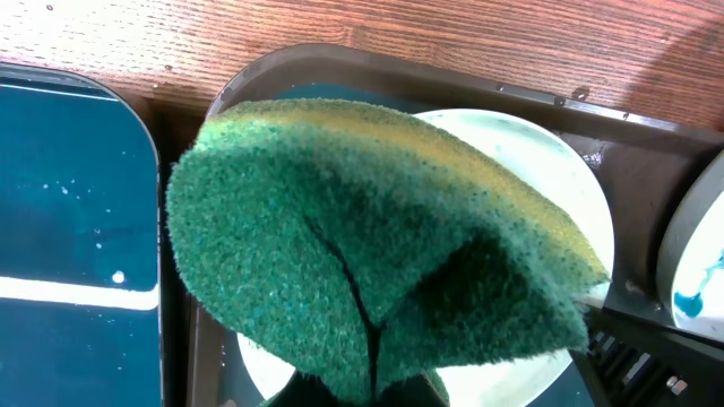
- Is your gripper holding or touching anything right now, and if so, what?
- The gripper is holding a green sponge, which is pinched so that it folds.
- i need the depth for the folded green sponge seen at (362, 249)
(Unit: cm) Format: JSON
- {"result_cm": 6.3}
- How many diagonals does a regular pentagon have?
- A regular pentagon has five diagonals.
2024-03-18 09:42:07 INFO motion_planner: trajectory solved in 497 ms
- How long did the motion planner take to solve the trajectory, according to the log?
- It took 497 ms.
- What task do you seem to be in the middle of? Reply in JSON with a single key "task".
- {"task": "washing dishes with a sponge"}
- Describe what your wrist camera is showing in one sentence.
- A green scouring sponge, bent in the middle, is held above a white plate in a dark tray, with a blue tray to the left and another white dish to the right on a wooden surface.
